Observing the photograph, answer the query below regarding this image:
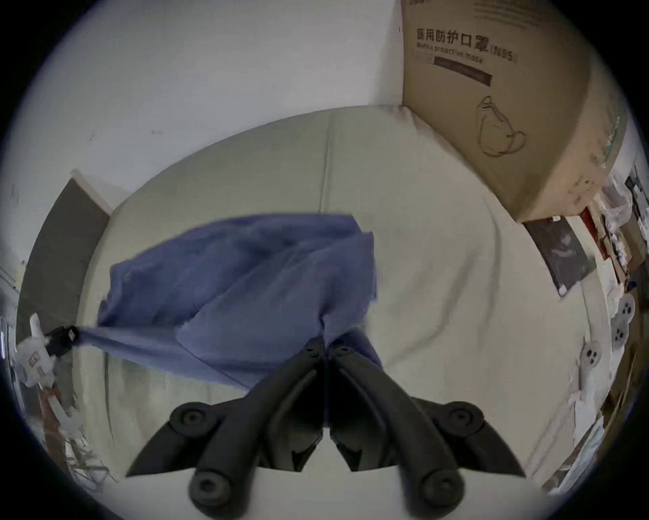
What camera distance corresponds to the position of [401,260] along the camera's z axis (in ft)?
0.77

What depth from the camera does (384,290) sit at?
0.716 feet

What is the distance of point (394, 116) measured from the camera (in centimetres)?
45.0

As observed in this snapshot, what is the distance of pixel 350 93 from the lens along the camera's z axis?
0.50 metres

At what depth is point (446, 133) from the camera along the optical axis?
371 mm

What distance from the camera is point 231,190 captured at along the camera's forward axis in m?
0.36

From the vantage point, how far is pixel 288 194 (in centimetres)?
31.9

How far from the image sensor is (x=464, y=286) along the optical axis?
0.20 meters

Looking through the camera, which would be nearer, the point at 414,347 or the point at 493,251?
the point at 414,347

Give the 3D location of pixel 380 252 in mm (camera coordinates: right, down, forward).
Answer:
(72, -11, 243)

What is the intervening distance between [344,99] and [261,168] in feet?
1.43

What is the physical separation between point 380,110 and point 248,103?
437 mm

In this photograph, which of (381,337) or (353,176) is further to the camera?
(353,176)

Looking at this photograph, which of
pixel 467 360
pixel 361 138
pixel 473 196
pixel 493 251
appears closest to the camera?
pixel 467 360

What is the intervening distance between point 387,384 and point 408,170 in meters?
0.36

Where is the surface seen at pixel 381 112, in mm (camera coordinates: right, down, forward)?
(181, -469, 474)

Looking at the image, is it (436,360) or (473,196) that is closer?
(436,360)

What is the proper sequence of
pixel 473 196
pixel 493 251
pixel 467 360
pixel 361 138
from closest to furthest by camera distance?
pixel 467 360
pixel 493 251
pixel 473 196
pixel 361 138

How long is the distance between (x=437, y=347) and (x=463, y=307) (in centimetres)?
6.2

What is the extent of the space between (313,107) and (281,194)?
0.47m

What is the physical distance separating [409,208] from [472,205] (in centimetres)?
12.8

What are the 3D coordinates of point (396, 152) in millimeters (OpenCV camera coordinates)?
(153, -230, 348)

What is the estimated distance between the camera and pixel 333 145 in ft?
1.26
